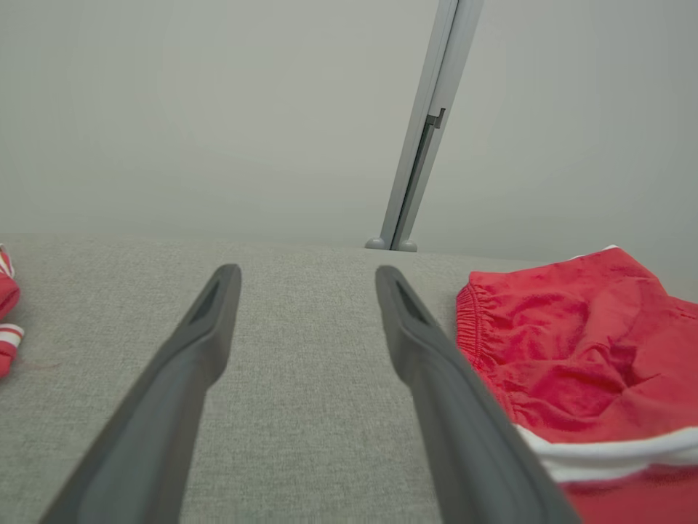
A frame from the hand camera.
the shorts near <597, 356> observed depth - 239 mm.
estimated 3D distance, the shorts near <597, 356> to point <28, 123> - 801 mm.
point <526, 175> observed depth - 727 mm.
